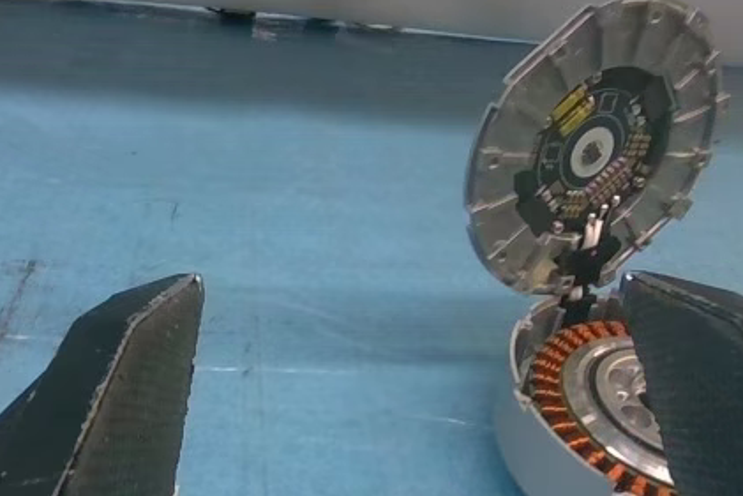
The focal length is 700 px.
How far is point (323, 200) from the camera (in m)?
0.332
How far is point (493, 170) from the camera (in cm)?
20.5
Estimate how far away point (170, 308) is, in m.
0.091
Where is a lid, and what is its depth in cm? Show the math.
Location: (600, 126)
Edge pixels: (477, 253), (709, 39)
Size in pixels = √((709 − 477)² + (253 − 39)²) = 316 px
Actual size ≈ 9.4 cm
Depth = focal length × actual size / size in pixels = 700 × 9.4 / 316 = 20.8 cm
